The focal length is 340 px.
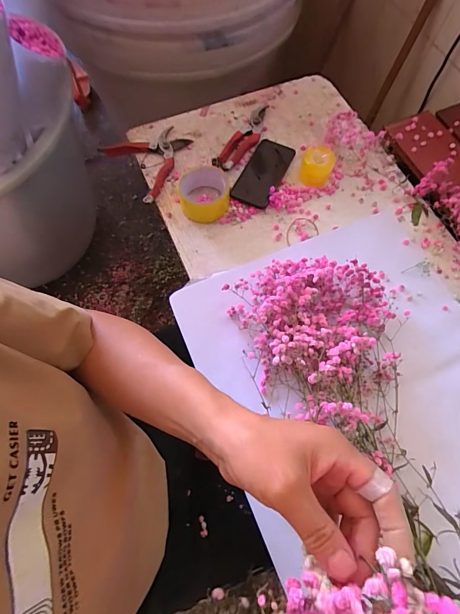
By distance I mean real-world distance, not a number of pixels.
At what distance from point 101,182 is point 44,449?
4.654 ft

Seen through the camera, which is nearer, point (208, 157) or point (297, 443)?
point (297, 443)

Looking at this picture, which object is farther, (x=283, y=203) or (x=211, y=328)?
(x=283, y=203)

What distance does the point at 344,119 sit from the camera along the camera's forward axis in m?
0.653

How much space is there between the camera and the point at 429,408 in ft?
1.682

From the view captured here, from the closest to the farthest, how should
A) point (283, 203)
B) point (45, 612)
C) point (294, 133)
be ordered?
point (45, 612) < point (283, 203) < point (294, 133)

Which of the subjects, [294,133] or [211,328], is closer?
[211,328]

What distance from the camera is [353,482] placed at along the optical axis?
227 mm

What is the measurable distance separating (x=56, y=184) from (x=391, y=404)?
136.0 cm

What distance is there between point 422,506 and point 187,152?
0.722 metres

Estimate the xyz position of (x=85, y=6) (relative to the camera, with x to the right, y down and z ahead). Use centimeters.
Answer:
(-33.0, -68.5, 77.8)

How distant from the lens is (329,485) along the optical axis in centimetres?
23.9

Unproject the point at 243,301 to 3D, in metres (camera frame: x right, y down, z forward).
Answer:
(0.022, -0.009, 0.545)

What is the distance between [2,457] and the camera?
8.58 inches

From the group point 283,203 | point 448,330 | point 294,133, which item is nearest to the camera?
point 448,330

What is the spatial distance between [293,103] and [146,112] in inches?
18.34

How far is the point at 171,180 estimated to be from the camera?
0.675 m

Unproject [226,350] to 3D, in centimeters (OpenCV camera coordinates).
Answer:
(-0.5, 7.1, 56.0)

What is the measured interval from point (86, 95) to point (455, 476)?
2.058 m

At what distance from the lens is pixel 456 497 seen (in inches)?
18.72

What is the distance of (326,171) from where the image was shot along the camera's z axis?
0.644 meters

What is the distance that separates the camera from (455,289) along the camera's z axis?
59.3cm

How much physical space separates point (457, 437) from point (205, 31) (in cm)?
94.9
